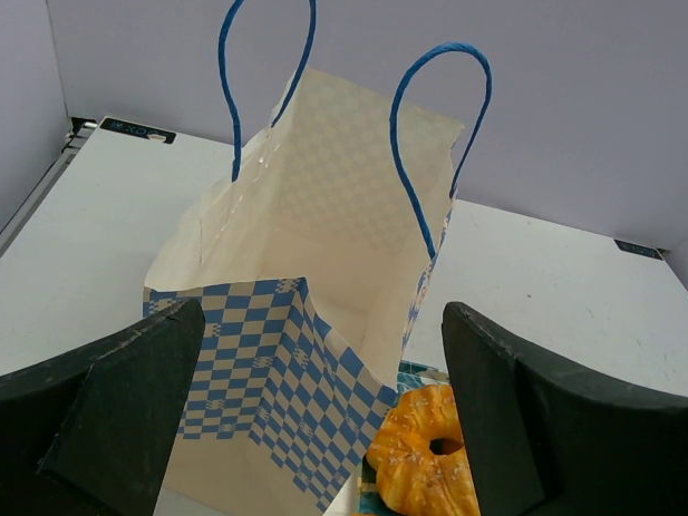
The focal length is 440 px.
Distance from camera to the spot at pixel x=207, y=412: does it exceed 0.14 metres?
Yep
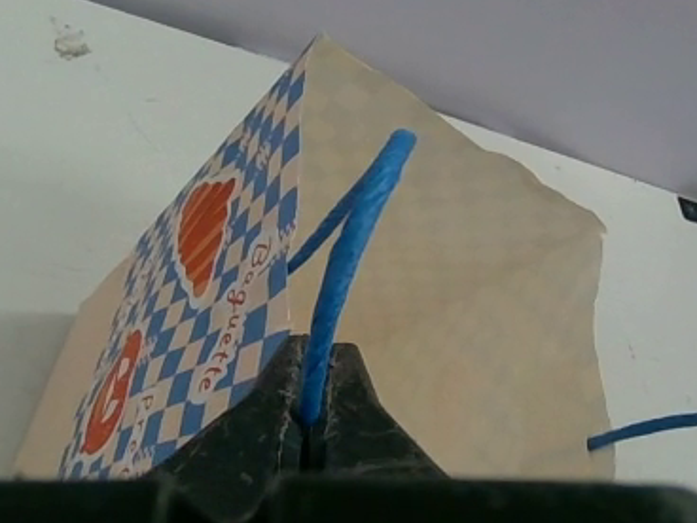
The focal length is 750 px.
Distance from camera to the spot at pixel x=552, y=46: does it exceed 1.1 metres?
Nope
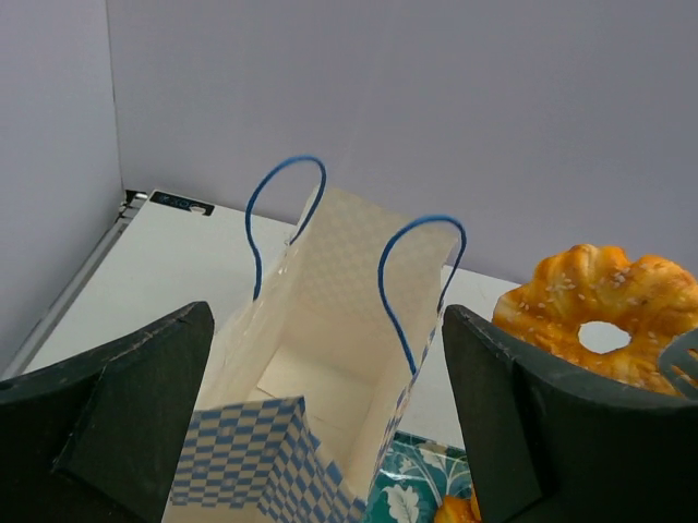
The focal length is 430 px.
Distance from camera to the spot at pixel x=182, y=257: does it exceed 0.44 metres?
Yep
